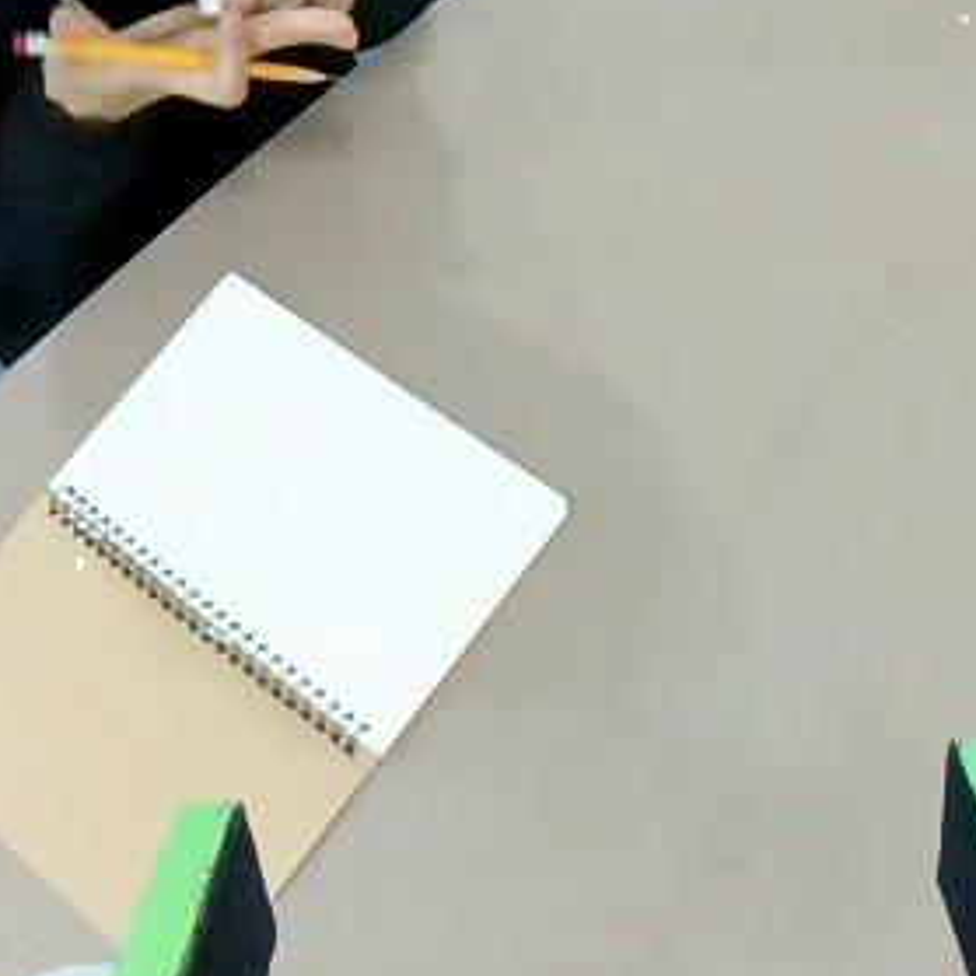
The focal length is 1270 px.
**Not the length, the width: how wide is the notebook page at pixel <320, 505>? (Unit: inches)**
5.2 inches

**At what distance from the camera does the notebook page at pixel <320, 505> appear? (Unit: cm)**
57.7 centimetres

